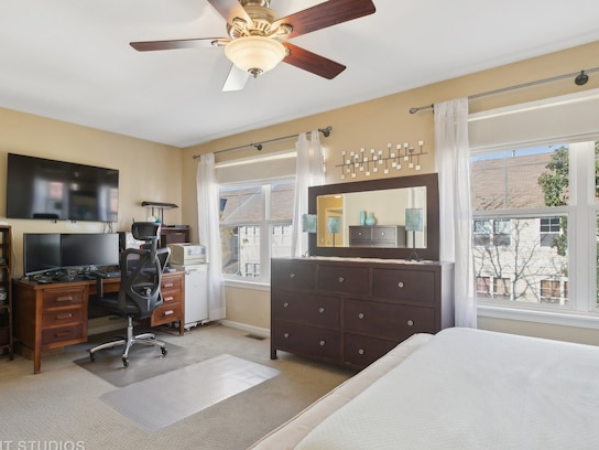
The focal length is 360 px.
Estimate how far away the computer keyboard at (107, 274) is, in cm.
389.7
